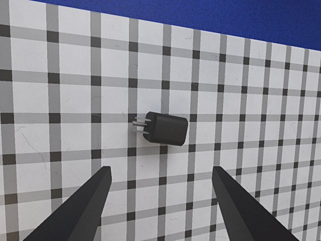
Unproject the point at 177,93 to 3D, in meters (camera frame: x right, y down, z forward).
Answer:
(0.020, -0.032, 0.226)

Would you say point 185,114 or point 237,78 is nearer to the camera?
point 185,114

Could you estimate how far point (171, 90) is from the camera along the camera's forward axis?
223 mm

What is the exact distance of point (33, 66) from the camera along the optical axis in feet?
0.577

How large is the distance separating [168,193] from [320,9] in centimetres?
178.1

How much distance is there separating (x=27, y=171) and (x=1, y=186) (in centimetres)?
2.4

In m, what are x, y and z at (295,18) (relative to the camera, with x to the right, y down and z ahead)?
(0.884, -0.670, 1.271)

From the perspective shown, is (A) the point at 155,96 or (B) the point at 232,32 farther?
(B) the point at 232,32

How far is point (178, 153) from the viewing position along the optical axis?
0.234m

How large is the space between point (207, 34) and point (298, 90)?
174 millimetres

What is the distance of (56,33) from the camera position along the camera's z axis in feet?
0.588

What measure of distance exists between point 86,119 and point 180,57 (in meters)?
0.125

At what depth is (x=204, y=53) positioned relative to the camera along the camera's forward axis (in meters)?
0.233

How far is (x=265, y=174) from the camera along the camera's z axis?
28.7 centimetres

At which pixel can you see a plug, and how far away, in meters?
[163, 128], 0.188 meters

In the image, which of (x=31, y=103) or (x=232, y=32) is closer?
(x=31, y=103)

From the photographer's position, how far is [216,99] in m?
0.246

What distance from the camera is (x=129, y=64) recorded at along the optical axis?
0.671ft
